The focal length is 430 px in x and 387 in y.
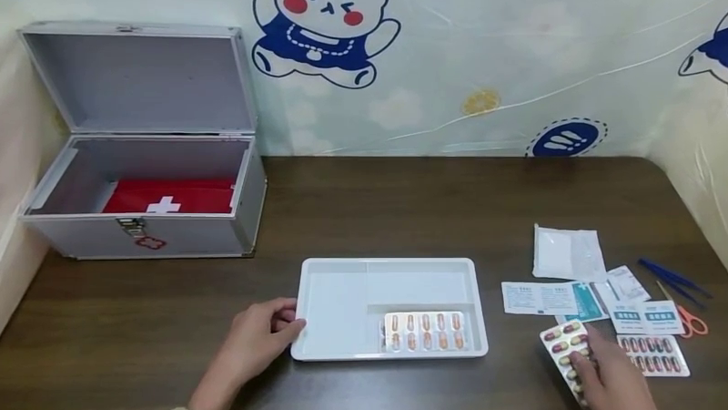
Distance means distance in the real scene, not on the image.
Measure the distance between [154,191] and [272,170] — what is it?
0.190 metres

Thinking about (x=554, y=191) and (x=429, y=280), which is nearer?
(x=429, y=280)

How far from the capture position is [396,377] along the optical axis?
54.4cm

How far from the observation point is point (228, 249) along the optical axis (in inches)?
24.44

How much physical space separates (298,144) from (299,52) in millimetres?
205

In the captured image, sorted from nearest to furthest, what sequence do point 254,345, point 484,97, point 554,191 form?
point 254,345, point 484,97, point 554,191

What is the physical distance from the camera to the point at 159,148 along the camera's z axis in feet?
2.281

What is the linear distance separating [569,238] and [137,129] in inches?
26.90

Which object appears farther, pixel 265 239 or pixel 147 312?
pixel 265 239

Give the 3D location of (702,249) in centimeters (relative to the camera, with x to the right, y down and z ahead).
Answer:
(53.8, 7.9, 64.2)

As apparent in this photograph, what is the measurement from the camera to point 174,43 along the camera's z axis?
57.7cm

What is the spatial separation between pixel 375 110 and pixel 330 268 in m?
0.278

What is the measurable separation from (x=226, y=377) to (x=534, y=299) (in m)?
0.403

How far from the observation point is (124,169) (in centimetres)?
72.3

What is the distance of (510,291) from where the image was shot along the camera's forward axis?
60.3cm

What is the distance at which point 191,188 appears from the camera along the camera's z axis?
0.717 metres

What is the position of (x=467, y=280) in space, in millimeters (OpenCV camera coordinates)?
(145, 116, 595)

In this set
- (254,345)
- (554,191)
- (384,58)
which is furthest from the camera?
(554,191)

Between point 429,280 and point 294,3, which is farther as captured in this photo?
point 429,280

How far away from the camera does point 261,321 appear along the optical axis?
0.500m

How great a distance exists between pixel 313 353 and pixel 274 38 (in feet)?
1.487

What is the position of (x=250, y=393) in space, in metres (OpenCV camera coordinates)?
(-0.132, 0.244, 0.538)

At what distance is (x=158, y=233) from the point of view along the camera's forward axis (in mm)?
593
